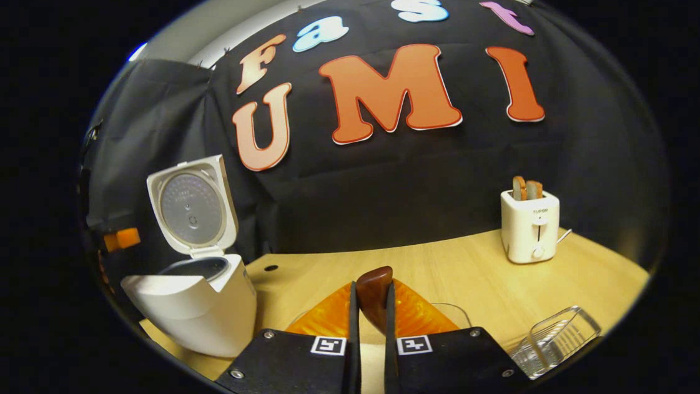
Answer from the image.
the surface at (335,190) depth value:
23.4 inches
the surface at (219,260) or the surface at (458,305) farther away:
The surface at (219,260)
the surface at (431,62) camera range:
15.6 inches
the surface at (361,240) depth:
24.9 inches
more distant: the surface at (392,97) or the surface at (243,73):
The surface at (243,73)
